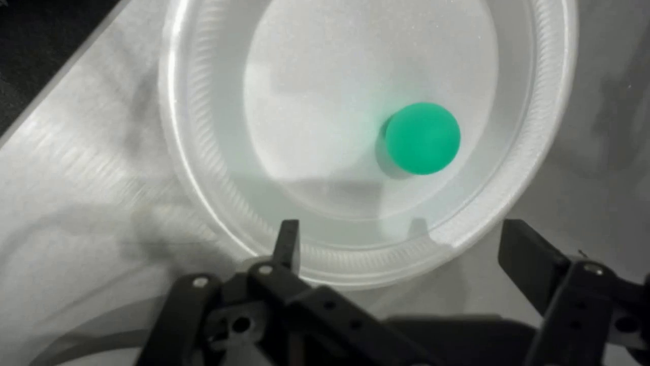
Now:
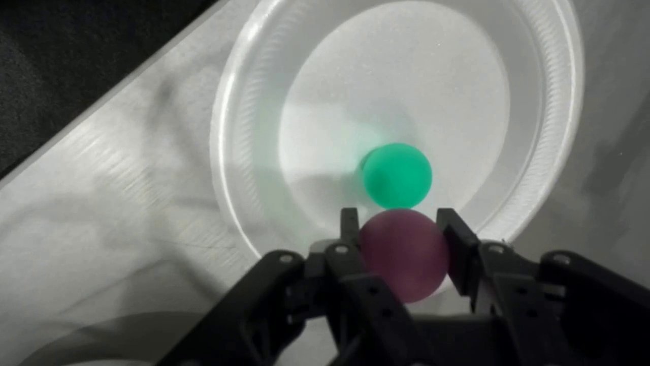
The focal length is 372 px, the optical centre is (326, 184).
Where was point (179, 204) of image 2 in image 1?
[148, 201]
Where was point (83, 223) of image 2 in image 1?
[47, 234]
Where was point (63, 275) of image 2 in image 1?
[37, 292]
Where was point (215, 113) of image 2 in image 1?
[163, 91]
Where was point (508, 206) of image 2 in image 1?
[510, 158]
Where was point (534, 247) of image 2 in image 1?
[546, 200]
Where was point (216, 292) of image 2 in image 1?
hidden
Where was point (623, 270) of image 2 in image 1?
[647, 214]
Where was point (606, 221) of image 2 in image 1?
[622, 163]
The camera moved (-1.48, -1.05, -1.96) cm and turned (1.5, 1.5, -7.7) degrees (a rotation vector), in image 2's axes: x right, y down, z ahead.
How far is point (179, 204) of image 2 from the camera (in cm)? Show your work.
Match in image 1: (148, 201)
Lens distortion: small
With the camera's turn undone = (148, 201) rotated by (-1.5, -1.5, 7.7) degrees = (134, 186)
Parallax in x = 134 - 179 = -45 px
Pixels from centre = 134 - 326 = -192 px
Depth = (focal length * move right - pixels from centre * move ahead) / parallax = (372 * (-1.48) - (-192) * (-1.96)) / (-45) = (-550.56 - 376.32) / (-45) = -926.88 / (-45) = 20.6 cm
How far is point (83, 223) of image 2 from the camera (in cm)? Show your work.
Match in image 1: (47, 234)
Lens distortion: small
With the camera's turn undone = (47, 234) rotated by (-1.5, -1.5, 7.7) degrees = (26, 206)
Parallax in x = 26 - 83 = -57 px
Pixels from centre = 26 - 326 = -300 px
Depth = (focal length * move right - pixels from centre * move ahead) / parallax = (372 * (-1.48) - (-300) * (-1.96)) / (-57) = (-550.56 - 588) / (-57) = -1138.56 / (-57) = 20.0 cm
